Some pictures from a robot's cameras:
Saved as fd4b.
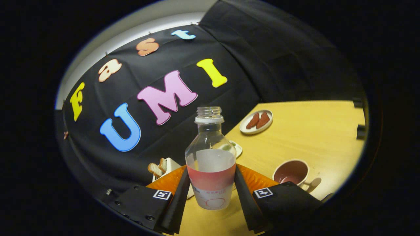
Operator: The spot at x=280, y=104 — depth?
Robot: 62.2cm
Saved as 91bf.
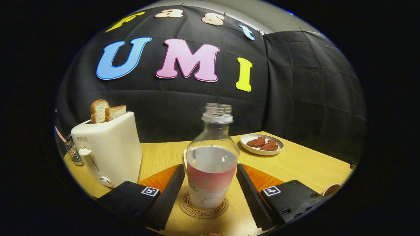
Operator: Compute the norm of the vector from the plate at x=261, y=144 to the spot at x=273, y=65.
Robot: 97.2cm
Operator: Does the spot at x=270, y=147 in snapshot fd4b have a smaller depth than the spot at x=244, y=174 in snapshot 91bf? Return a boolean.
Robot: false
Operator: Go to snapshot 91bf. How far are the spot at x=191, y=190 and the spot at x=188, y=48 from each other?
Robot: 67.2cm
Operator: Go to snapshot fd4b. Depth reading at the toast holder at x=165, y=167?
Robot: 37.3cm
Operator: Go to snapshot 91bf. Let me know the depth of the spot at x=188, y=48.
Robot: 44.5cm
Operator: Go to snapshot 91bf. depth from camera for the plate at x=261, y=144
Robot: 42.1cm
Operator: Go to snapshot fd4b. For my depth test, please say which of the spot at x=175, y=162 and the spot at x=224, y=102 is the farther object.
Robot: the spot at x=224, y=102
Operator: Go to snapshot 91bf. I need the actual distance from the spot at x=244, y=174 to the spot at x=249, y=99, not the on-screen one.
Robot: 75.8cm
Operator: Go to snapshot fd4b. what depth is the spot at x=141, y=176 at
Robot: 52.2cm
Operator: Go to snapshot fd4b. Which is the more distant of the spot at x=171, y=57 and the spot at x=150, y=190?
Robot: the spot at x=171, y=57
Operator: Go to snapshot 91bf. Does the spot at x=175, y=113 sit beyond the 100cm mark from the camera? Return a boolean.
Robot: false
